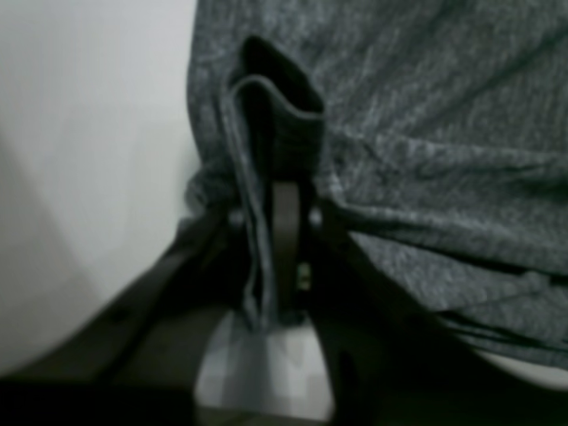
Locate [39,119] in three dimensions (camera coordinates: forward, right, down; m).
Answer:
(0.107, -0.086, -0.033)

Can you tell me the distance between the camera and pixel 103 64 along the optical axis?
108mm

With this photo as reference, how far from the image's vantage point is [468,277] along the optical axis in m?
0.128

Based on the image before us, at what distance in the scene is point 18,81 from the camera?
0.345 ft

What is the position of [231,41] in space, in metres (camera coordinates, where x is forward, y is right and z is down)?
(0.109, -0.018, -0.058)

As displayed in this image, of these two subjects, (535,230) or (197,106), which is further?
(535,230)

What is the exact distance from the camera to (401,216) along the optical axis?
4.70 inches

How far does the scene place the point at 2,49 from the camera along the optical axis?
0.339ft

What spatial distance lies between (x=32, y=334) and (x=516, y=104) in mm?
209

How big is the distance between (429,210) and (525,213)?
0.042 metres

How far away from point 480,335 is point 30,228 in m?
0.177

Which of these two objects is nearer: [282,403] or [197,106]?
[197,106]

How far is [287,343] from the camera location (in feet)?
0.433

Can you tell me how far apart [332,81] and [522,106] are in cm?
7.9

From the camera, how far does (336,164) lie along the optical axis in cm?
11.7

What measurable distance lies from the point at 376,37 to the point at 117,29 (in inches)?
3.59

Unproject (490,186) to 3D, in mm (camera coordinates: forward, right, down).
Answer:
(129, 79, -10)

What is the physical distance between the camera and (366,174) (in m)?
0.119

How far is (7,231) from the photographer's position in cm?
11.1

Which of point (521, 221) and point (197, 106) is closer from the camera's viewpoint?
point (197, 106)

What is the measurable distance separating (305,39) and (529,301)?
5.23 inches
